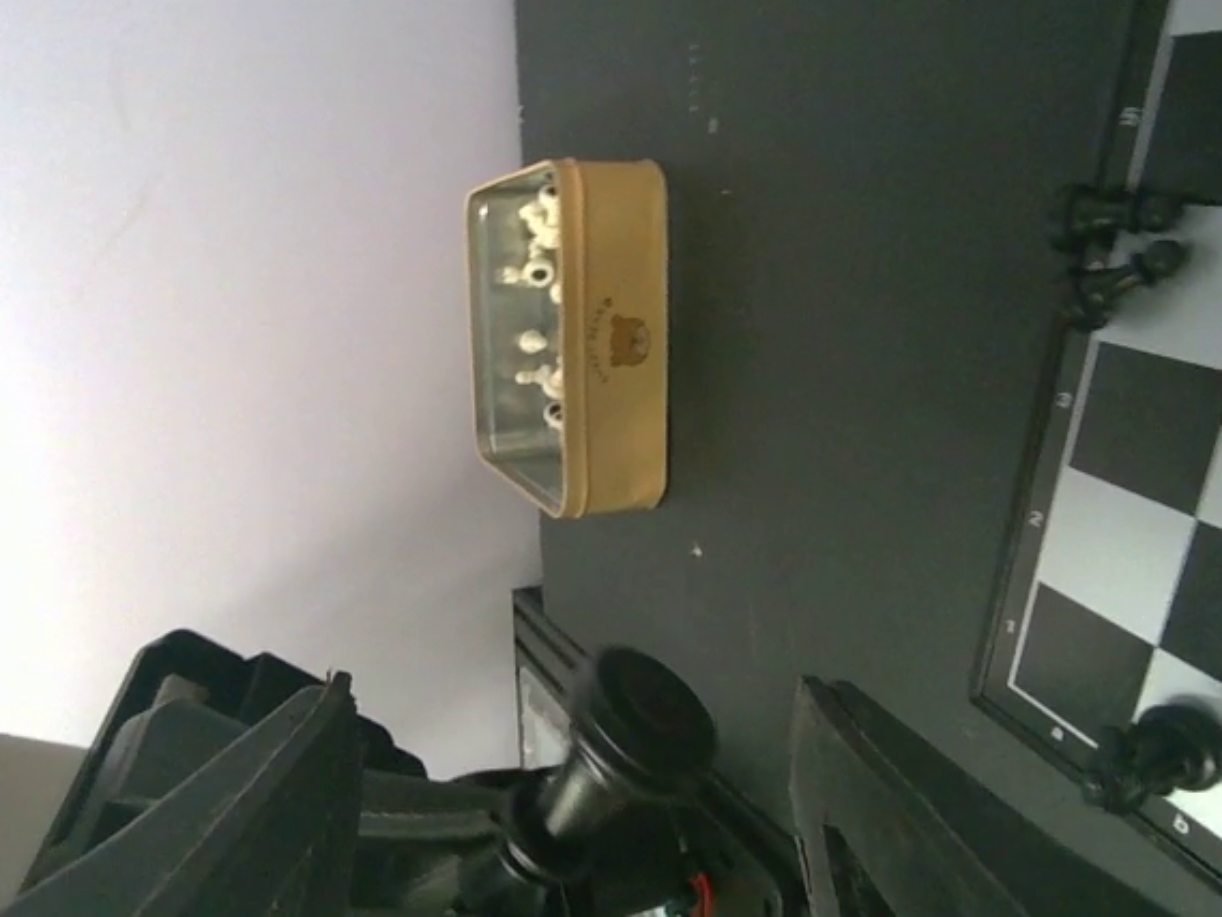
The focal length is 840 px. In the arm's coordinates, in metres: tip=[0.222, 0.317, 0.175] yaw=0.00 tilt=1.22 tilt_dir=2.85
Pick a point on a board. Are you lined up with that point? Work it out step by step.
Board: at (1122, 602)
Going straight down, the gripper lands: right of the picture
Offset right in the picture ≈ -0.045 m
Offset up in the picture ≈ -0.025 m
Picture right, in the arm's axes = (cos(yaw), sin(yaw)) = (cos(0.00), sin(0.00)) = (1.000, 0.000)
Picture up, in the arm's axes = (-sin(yaw), cos(yaw)) = (0.000, 1.000)
Move = offset right × picture right + offset up × picture up = -0.045 × (1.000, 0.000) + (-0.025) × (0.000, 1.000) = (-0.045, -0.025) m
Goal = tip + move = (0.222, 0.317) + (-0.045, -0.025) = (0.177, 0.292) m
Length of the move = √((-0.045)² + (-0.025)²) = 0.051 m
Lined up (within 0.02 m)? 0.051 ≥ 0.02, so no
